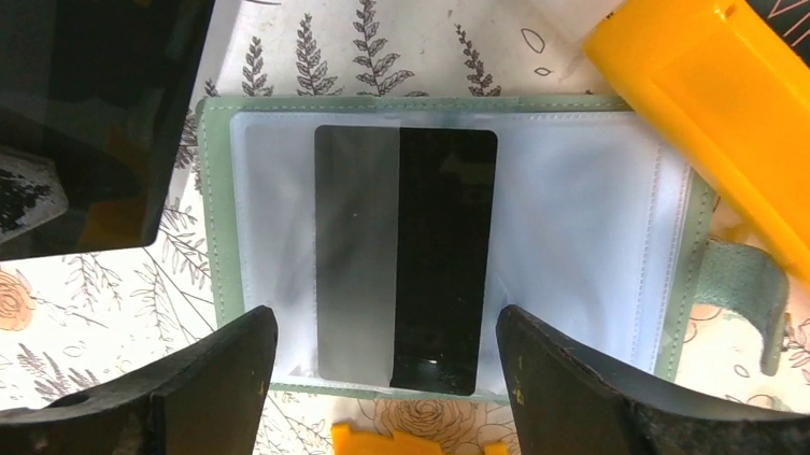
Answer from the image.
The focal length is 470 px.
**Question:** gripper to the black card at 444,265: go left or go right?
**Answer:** right

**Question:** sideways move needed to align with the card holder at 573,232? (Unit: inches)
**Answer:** 2.3 to the right

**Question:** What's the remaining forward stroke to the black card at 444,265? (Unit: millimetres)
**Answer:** 14

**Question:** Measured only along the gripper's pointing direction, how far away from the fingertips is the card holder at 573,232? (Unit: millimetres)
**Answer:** 18

